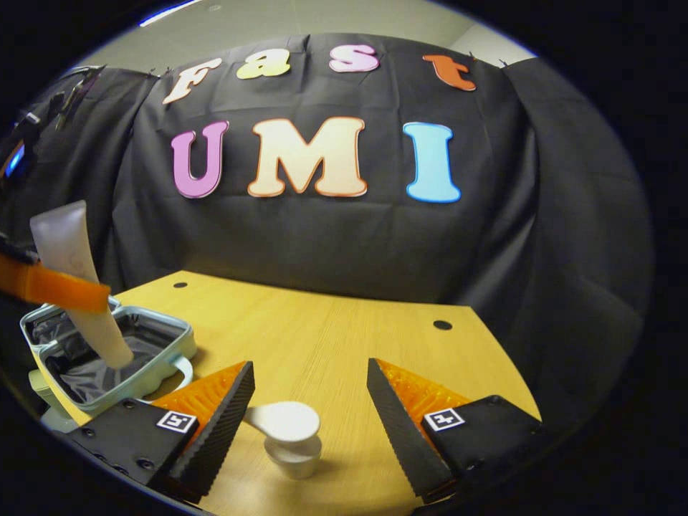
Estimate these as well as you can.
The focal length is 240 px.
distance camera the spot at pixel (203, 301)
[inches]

approximately 22.6 inches

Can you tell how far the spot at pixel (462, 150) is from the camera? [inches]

approximately 25.2 inches

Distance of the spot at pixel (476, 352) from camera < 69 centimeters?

yes

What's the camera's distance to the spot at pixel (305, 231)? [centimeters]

approximately 71.6 centimeters

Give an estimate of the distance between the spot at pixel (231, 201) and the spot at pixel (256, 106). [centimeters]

approximately 42.3 centimeters

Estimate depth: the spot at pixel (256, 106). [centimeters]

approximately 61.1 centimeters

